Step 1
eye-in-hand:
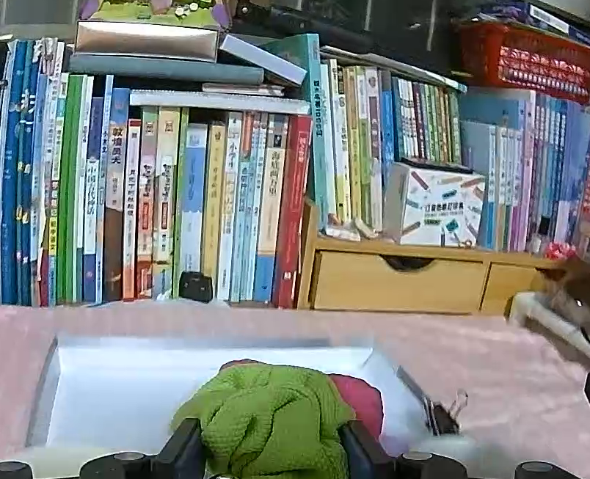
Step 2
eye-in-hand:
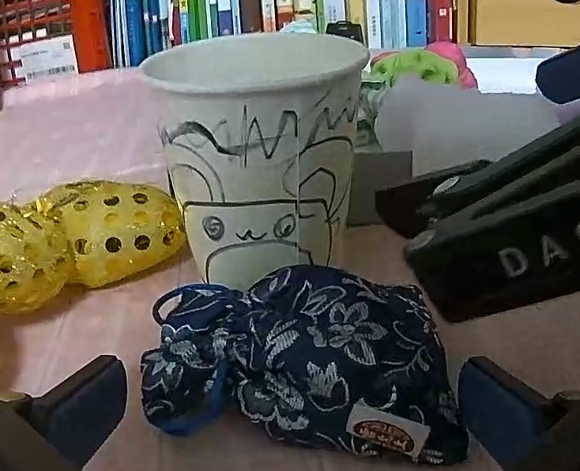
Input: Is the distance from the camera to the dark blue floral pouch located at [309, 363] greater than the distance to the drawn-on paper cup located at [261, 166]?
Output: No.
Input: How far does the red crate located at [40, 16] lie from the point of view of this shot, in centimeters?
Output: 52.0
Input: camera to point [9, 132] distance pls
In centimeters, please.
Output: 42.9
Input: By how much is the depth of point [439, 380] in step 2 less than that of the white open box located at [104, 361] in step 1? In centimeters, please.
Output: 29.4
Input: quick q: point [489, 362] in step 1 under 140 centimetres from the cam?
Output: Yes.
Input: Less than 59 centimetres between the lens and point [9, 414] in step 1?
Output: Yes.
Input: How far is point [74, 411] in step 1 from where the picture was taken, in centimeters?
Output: 37.7
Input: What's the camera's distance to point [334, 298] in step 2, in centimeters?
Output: 16.2
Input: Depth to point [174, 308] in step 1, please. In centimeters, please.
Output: 60.5
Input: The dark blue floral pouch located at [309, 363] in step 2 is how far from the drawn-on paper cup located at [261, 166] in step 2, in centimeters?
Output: 5.9
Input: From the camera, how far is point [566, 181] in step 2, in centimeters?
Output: 9.9
